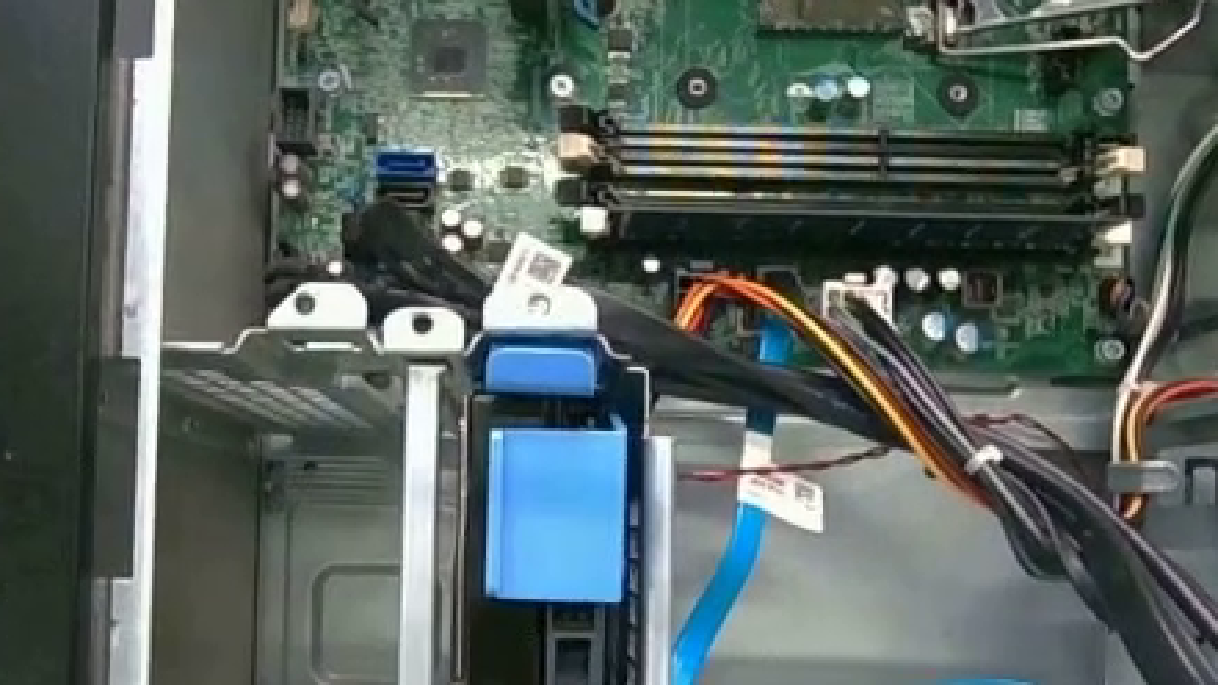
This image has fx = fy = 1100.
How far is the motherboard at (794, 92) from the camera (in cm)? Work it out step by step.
Physical size ≈ 24.0 cm
Endpoints: (283, 92), (1131, 92)
Apparent size = 1131 - 283 = 848 px
Depth = focal length * physical size / apparent size = 1100 * 24.0 / 848 = 31.1 cm
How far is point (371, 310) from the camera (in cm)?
25.9
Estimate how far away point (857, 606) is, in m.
0.33
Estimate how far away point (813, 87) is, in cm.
31.2
